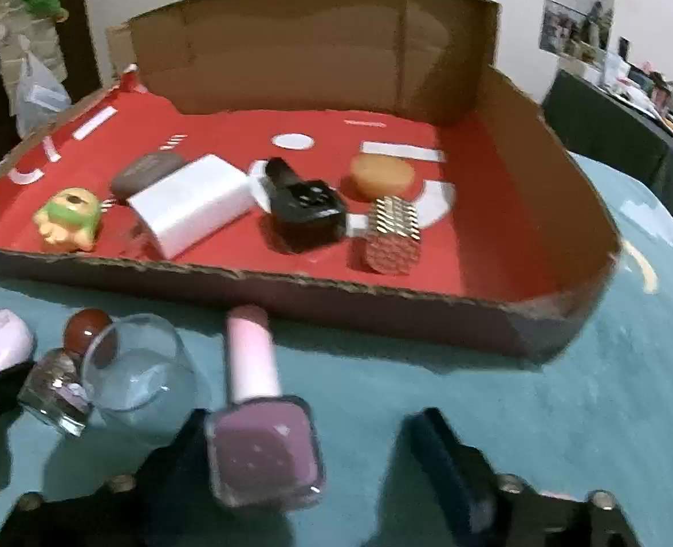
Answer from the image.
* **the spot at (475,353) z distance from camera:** 14 cm
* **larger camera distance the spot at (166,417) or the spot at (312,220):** The spot at (312,220)
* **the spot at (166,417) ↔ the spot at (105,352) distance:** 3 cm
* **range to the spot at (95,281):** 14 cm
